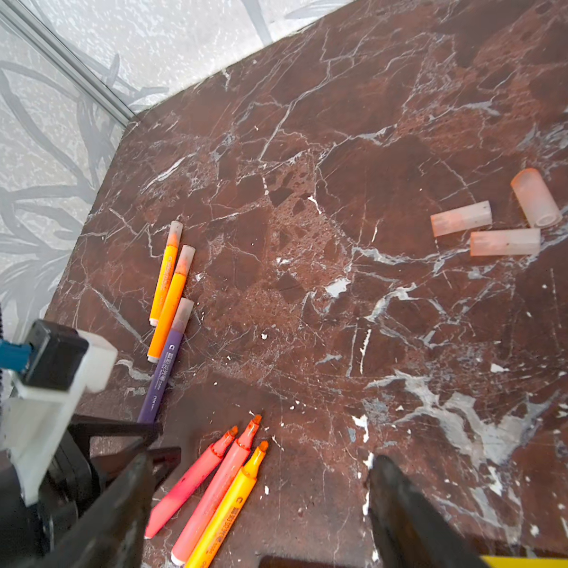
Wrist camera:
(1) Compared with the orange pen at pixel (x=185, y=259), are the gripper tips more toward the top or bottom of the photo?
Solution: bottom
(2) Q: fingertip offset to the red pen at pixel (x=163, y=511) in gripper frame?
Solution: left by 77 millimeters, down by 192 millimeters, forward by 100 millimeters
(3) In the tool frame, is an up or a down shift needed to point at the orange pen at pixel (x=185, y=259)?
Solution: down
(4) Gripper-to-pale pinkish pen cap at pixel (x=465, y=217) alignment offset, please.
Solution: right by 148 millimeters, up by 27 millimeters
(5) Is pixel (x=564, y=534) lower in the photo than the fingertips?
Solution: yes
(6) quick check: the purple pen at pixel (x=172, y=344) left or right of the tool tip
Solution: left
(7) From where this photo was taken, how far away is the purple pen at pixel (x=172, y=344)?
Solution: 343 millimeters
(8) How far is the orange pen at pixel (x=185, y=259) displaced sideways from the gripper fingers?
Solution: left by 82 millimeters
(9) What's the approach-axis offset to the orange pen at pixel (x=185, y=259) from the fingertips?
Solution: 297 millimeters
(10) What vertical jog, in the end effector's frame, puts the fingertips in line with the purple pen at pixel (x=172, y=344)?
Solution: down by 119 millimeters
